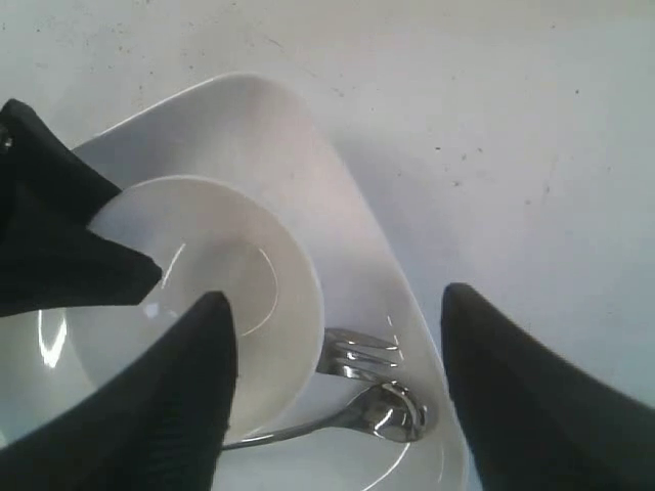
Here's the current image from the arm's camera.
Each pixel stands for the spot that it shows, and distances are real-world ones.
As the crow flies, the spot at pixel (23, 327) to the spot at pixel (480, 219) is 25 cm.
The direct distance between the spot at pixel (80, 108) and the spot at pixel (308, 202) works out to 14 cm.
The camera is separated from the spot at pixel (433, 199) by 24 cm.
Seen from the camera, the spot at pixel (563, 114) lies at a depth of 23 cm.
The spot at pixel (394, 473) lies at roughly 24 cm from the camera.
